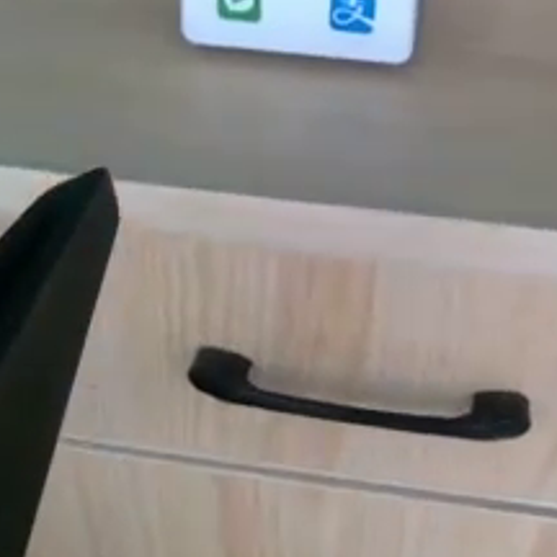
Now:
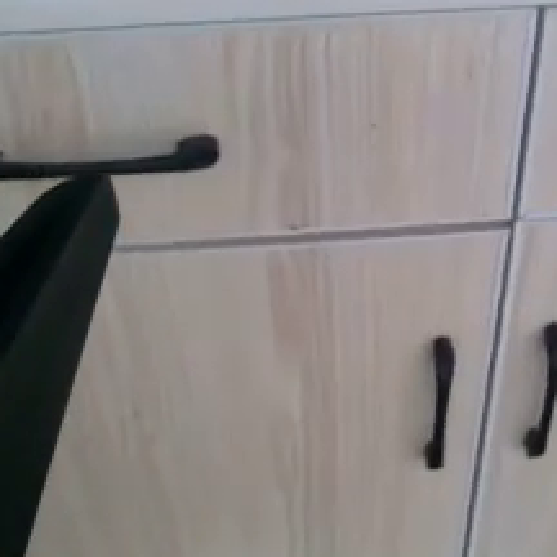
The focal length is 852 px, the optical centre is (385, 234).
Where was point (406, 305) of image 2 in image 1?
out of view
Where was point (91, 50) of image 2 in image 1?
[403, 277]
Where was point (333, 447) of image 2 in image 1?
out of view
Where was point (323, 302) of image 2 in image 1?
out of view
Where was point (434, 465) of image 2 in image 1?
out of view
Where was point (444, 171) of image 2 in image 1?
out of view
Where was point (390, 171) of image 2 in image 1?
out of view
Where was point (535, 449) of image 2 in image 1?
out of view
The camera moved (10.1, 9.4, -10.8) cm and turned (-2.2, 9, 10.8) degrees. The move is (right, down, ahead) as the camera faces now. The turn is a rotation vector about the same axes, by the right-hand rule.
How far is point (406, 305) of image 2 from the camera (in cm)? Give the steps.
In image 1: out of view, so can't triangulate
Estimated depth ≈ 55.1 cm
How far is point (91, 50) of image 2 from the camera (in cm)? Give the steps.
In image 1: (403, 277)
Lens distortion: small
Without the rotation = (403, 277) rotated by (2.2, -9, -10.8) degrees = (274, 253)
Parallax in y = 253 − 50 = 203 px
Pixels from centre = 253 − 234 = 19 px
Depth = (focal length × move down − pixels from centre × move ahead) / parallax = (852 × 9.4 − 19 × (-10.8)) / 203 = (8008.8 − (-205.2)) / 203 = 8214 / 203 = 40.5 cm
